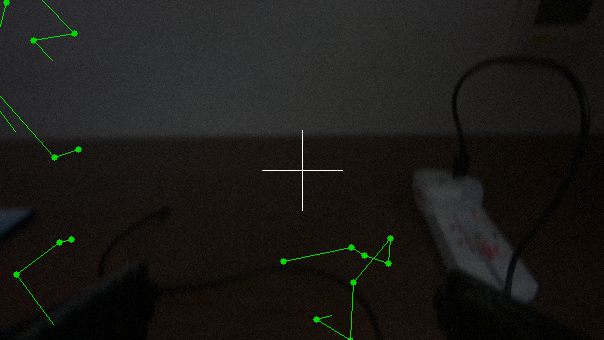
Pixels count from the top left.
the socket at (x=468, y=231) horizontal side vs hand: right
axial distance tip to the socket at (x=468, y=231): 19.7 centimeters
